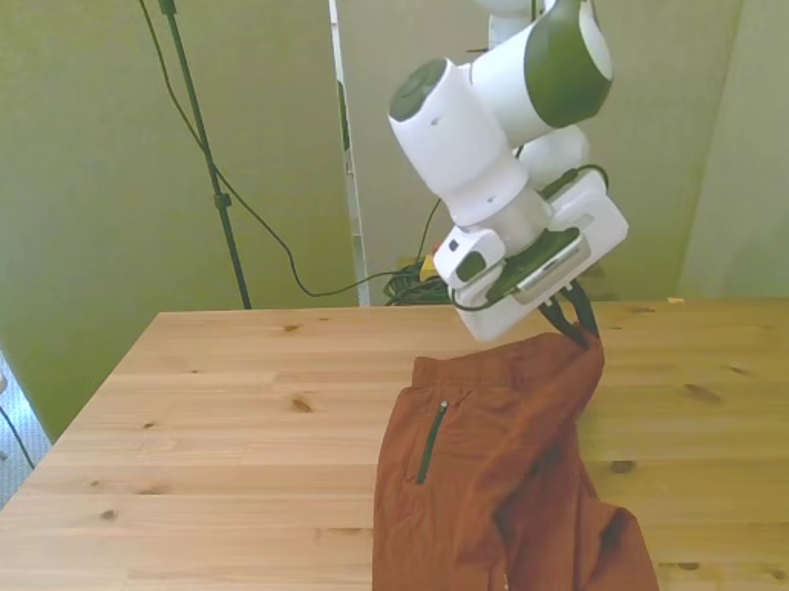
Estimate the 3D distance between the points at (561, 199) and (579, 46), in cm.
14.3
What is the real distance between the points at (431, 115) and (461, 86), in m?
0.039
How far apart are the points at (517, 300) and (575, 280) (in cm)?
7.0
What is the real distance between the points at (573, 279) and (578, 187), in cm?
9.6
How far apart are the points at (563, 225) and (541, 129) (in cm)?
9.6
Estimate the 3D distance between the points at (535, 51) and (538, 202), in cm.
13.1
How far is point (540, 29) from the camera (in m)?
0.536
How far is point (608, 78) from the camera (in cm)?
54.5
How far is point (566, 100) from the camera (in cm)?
53.8
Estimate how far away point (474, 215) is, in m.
0.571
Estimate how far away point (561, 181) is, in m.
0.608
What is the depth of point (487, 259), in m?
0.592
